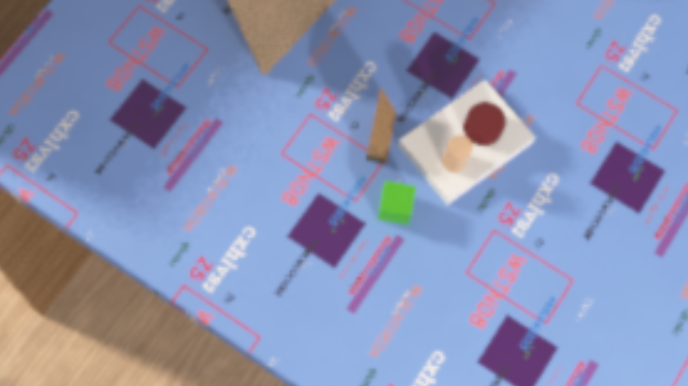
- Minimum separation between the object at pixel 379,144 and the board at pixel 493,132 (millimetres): 7
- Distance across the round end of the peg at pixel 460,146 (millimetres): 22
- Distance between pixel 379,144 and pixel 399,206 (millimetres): 63
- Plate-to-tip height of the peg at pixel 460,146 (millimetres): 38
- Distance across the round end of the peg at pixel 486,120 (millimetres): 37
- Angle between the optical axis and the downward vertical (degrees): 20
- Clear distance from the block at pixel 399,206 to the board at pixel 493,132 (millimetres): 21
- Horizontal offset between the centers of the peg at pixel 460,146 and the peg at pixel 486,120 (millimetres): 44
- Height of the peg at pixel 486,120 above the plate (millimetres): 20
